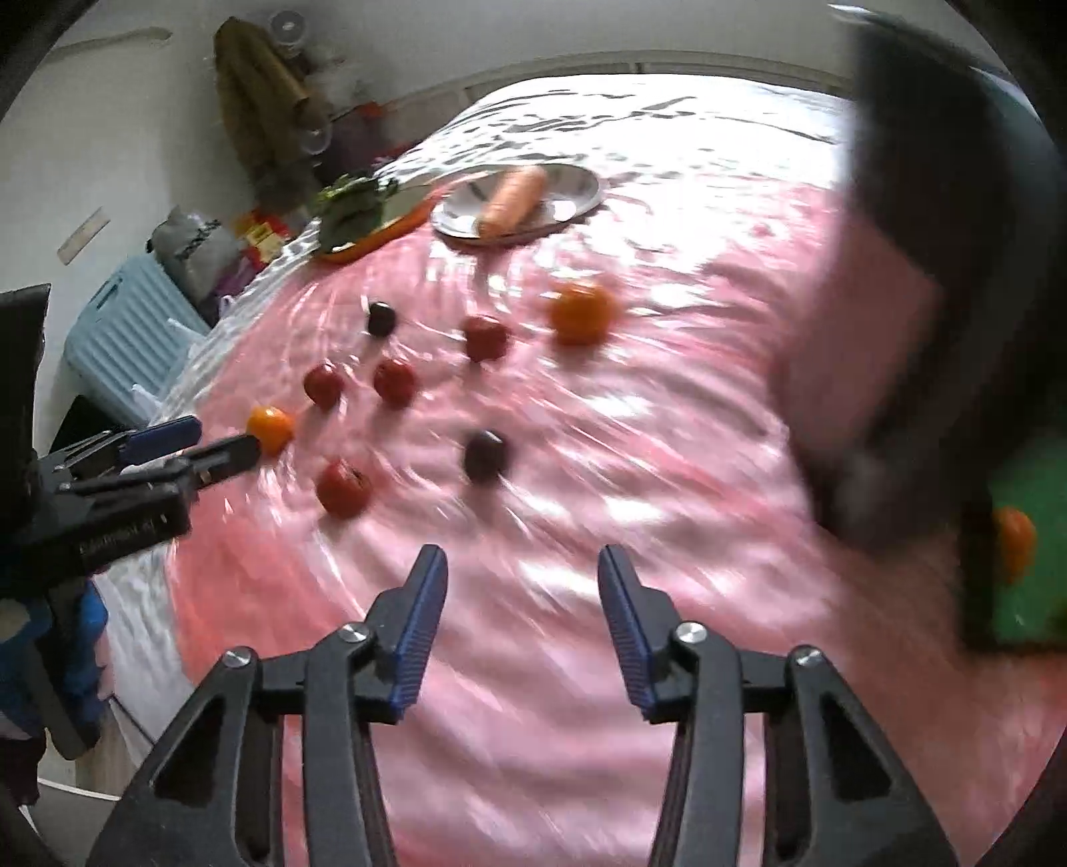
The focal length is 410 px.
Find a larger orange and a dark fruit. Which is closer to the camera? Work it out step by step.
Larger orange: pixel (581, 313), depth ≈ 24.6 cm
Dark fruit: pixel (485, 454), depth ≈ 21.0 cm
Comparison: 21.0 < 24.6
Closer to the camera: dark fruit
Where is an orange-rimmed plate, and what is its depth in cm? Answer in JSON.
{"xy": [374, 239], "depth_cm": 41.1}
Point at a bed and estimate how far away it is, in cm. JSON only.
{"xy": [667, 113], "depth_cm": 52.9}
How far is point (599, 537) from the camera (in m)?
0.181
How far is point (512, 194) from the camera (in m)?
0.349
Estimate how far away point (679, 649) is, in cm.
7.0
